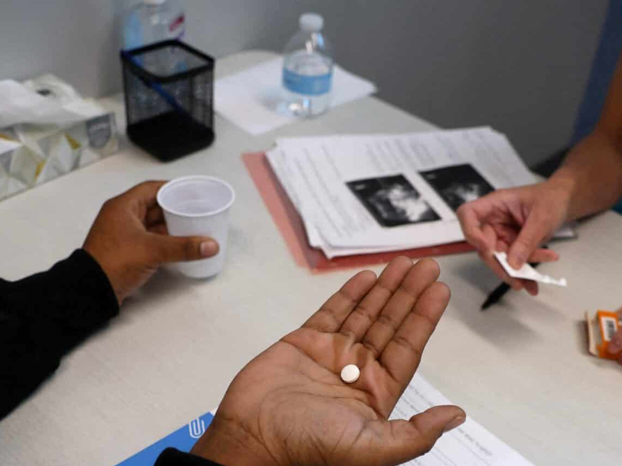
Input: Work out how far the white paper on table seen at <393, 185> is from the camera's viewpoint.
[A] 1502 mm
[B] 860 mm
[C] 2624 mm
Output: B
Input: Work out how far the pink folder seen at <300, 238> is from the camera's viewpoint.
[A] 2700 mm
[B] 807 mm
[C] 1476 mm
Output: B
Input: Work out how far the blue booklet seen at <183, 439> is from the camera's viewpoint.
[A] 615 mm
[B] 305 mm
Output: A
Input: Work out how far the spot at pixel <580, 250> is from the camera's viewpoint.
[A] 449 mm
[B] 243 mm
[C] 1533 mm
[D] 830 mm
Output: D
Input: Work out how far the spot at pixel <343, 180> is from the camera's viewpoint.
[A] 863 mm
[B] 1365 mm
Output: A
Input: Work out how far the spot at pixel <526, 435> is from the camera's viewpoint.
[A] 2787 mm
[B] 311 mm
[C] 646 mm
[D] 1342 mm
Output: C
